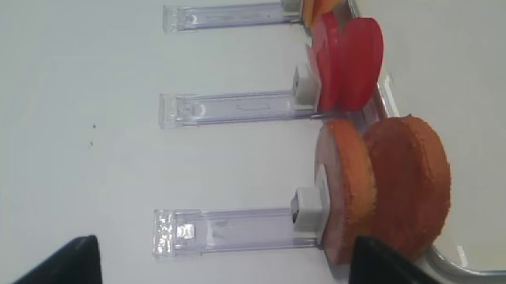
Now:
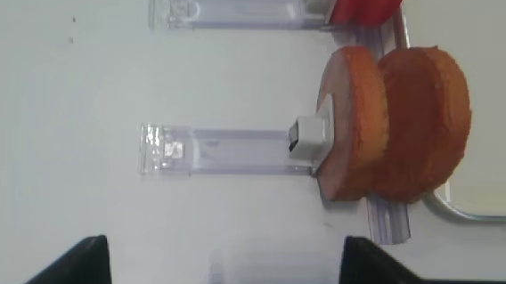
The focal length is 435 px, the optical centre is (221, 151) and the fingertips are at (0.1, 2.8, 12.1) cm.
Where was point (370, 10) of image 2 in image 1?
[350, 95]
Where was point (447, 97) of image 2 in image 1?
[424, 153]
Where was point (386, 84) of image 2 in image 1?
[369, 149]
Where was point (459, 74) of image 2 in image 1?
[432, 133]
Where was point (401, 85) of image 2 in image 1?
[384, 151]
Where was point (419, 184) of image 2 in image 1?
[416, 237]
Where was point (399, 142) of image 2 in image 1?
[390, 199]
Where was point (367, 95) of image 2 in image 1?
[351, 155]
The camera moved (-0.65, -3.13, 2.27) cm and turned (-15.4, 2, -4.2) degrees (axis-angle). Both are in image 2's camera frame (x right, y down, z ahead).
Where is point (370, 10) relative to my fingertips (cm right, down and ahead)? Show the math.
Match in image 1: (350, 95)
Lens distortion: small
With the camera's turn undone = (350, 95) rotated by (15.4, -2, 4.2) degrees = (351, -20)
Disparity in y = -20 - 10 = -30 px
Pixels from centre = -20 - 151 = -171 px
Depth = (focal length · move down - pixels from centre · move ahead) / disparity = (435 · (-3.13) - (-171) · 2.27) / (-30) = (-1361.55 - (-388.17)) / (-30) = -973.38 / (-30) = 32.4 cm
Right of the camera ≈ 10.9 cm
Down from the camera ≈ -10.5 cm
From the fingertips = (right, down, depth) - fingertips = (10.9, -10.5, 32.4) - (0.1, 2.8, 12.1) = (10.8, -13.3, 20.3) cm
Between the fingers? no
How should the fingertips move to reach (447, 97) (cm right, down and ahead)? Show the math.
Match in image 1: (424, 153)
Lens distortion: small
With the camera's turn undone = (424, 153) rotated by (15.4, -2, 4.2) degrees = (415, 49)
Disparity in y = 49 - 97 = -48 px
Pixels from centre = 49 - 151 = -102 px
Depth = (focal length · move down - pixels from centre · move ahead) / disparity = (435 · (-3.13) - (-102) · 2.27) / (-48) = (-1361.55 - (-231.54)) / (-48) = -1130.01 / (-48) = 23.5 cm
Right of the camera = (x - centre x) · depth / focal length = (447 - 221) · 23.5 / 435 = 12.2 cm
Down from the camera = (y - centre y) · depth / focal length = (97 - 151) · 23.5 / 435 = -2.9 cm
From the fingertips = (right, down, depth) - fingertips = (12.2, -2.9, 23.5) - (0.1, 2.8, 12.1) = (12.1, -5.7, 11.4) cm
Between the fingers? no
